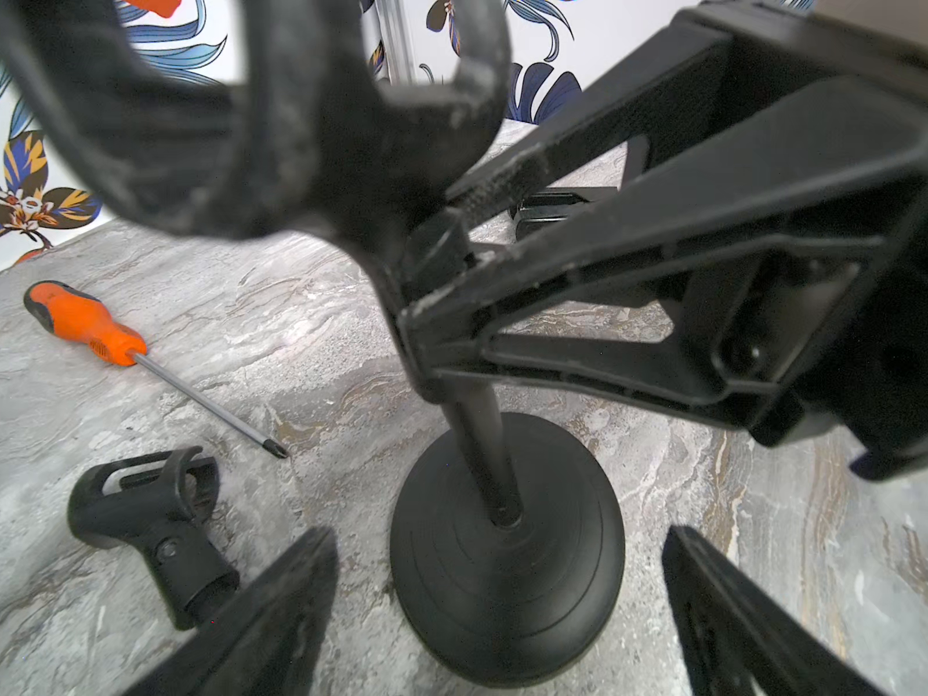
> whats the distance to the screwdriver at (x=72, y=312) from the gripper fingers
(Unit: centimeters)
approximately 35.1 centimeters
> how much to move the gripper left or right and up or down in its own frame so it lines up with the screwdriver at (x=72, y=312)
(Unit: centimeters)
left: 29.8 centimeters; down: 2.5 centimeters
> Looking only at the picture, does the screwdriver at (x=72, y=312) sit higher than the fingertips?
yes
